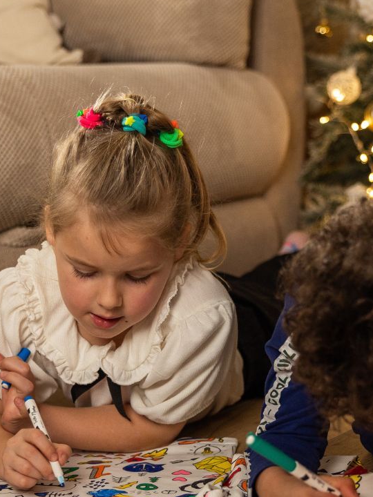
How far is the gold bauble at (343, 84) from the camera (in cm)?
185.9
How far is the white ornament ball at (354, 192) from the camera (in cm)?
190.3
